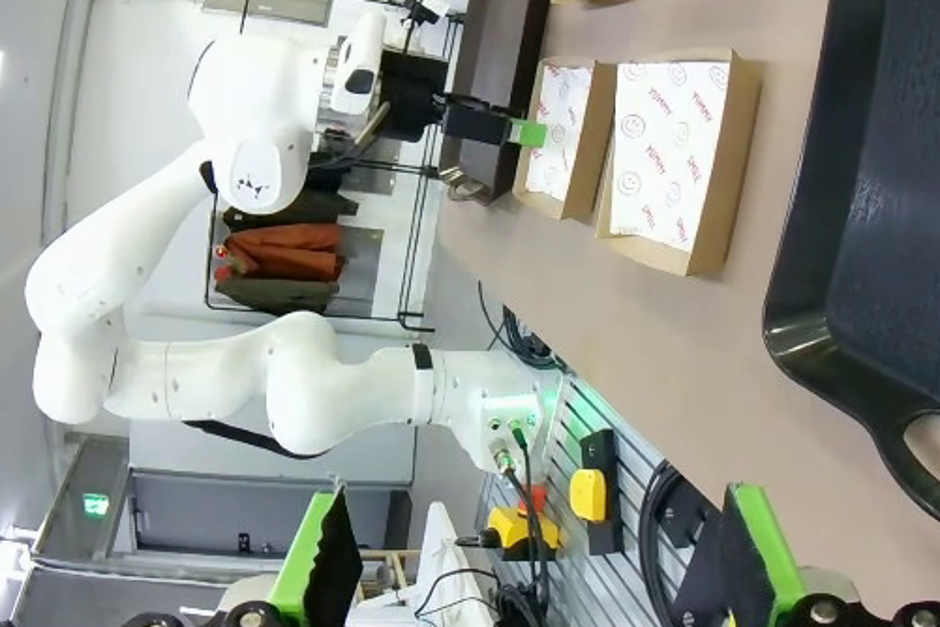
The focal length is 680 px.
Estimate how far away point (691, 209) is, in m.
0.43
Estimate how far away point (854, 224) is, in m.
0.31
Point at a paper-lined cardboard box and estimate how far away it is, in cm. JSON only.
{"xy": [571, 106], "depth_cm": 60.7}
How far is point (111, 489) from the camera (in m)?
3.76
